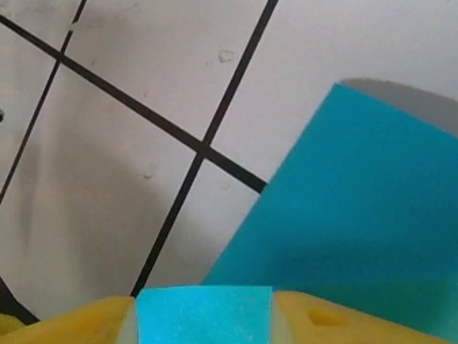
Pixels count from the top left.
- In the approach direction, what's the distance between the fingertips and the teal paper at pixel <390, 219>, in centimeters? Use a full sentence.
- Moving straight along its axis, the tool tip reaches the level of the teal paper at pixel <390, 219> after 3.2cm.
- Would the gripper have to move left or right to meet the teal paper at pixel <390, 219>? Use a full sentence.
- To reach the teal paper at pixel <390, 219>, the hand has to go right.
